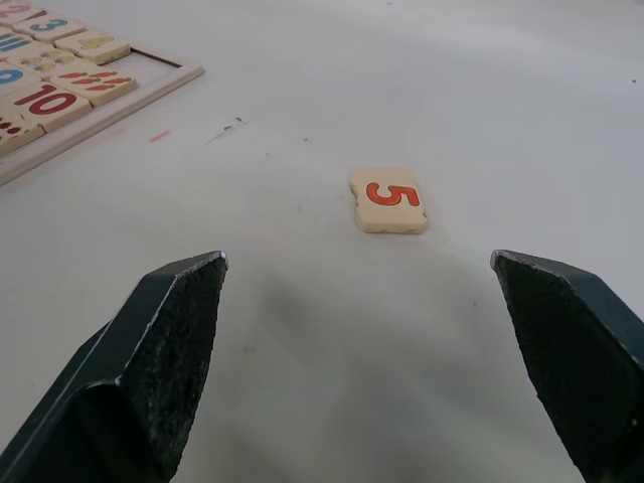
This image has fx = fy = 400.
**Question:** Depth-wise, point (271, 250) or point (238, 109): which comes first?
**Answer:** Point (271, 250)

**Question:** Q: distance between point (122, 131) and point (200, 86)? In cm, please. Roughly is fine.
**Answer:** 5 centimetres

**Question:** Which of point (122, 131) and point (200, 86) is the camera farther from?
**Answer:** Point (200, 86)

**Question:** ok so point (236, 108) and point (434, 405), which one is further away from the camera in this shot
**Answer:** Point (236, 108)

